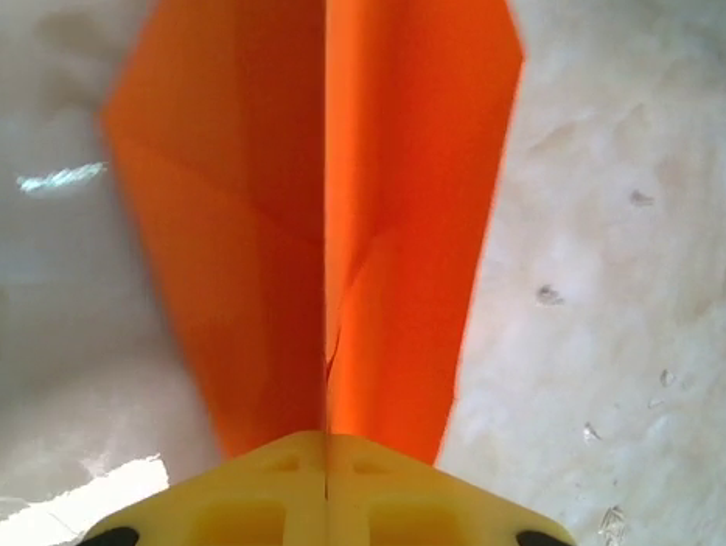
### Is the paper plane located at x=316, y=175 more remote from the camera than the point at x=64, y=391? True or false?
true

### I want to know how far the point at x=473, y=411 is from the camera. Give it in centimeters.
about 17.3cm

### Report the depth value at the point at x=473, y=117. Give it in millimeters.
about 155mm

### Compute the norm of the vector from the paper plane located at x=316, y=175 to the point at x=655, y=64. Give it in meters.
about 0.137m

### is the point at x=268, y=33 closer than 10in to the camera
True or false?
true

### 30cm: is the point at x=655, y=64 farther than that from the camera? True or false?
false

